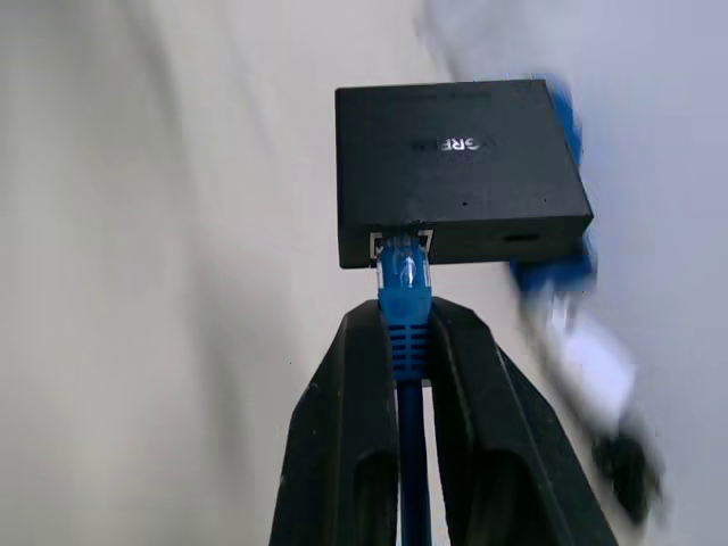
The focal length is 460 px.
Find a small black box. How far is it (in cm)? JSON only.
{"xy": [466, 165], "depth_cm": 9.9}
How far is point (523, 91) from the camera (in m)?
0.11
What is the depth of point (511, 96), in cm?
11.1
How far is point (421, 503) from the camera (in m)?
0.09
